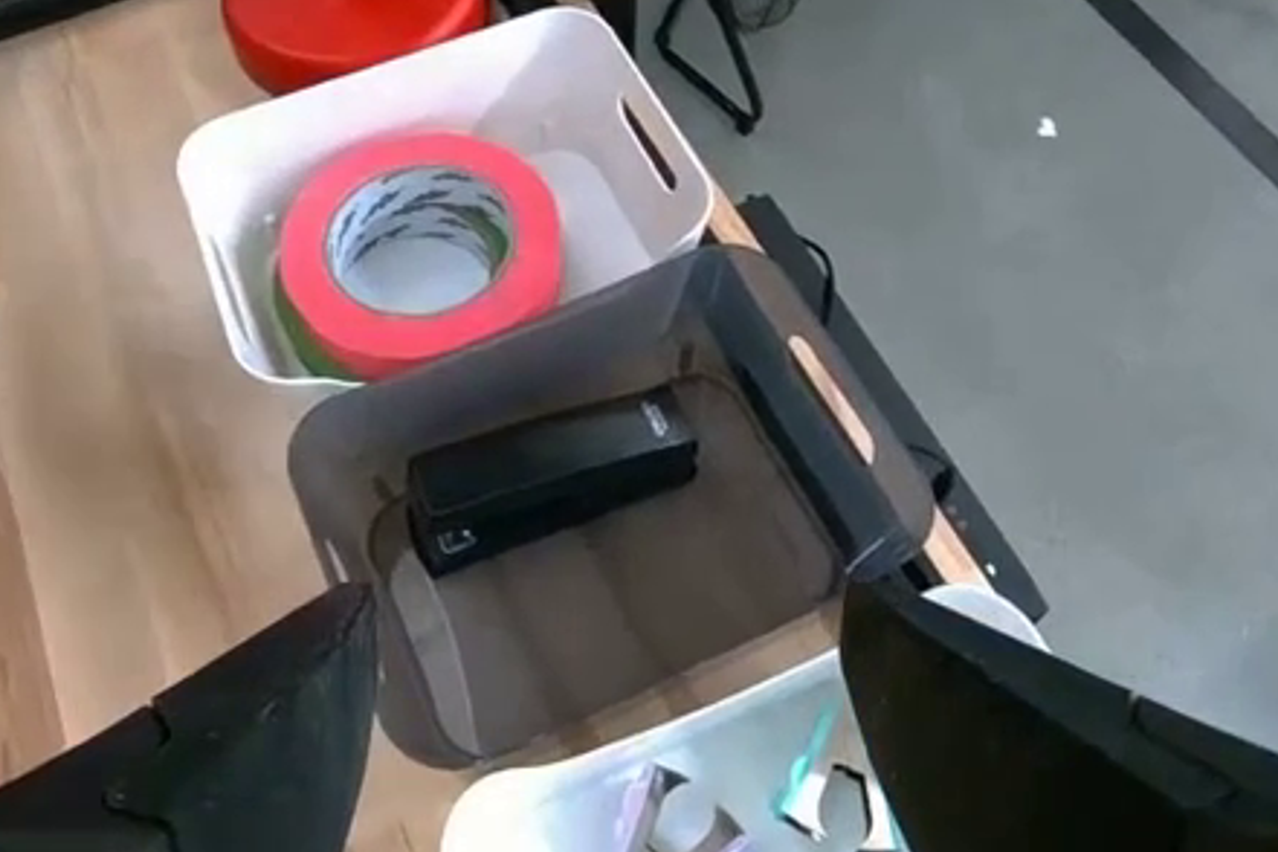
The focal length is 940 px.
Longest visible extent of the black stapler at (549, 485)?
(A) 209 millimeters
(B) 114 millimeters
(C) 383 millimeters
B
